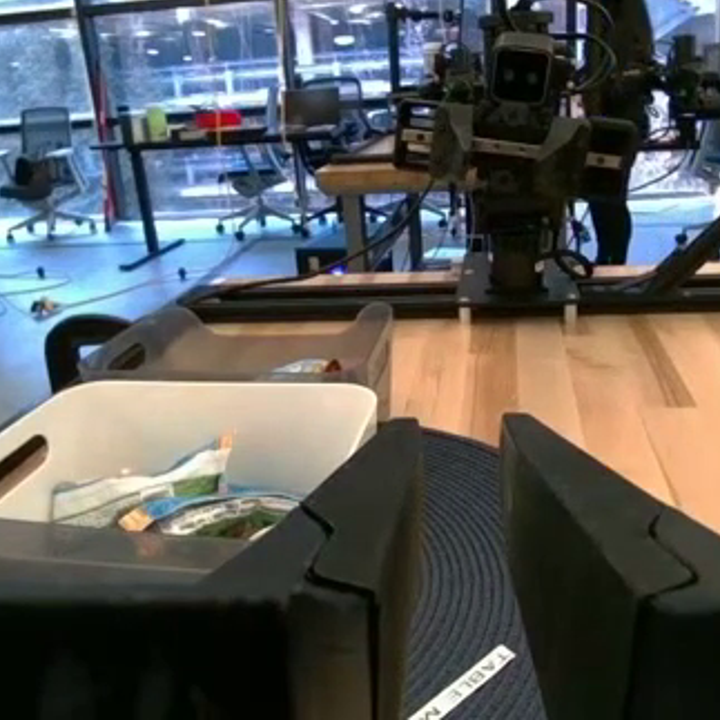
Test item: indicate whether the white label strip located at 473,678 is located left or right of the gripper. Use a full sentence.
The white label strip located at 473,678 is positioned to the gripper's right.
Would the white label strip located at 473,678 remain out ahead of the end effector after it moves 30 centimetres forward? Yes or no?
No
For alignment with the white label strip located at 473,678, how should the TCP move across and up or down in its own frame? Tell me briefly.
Shift 2.2 centimetres to the right and 19.3 centimetres down.
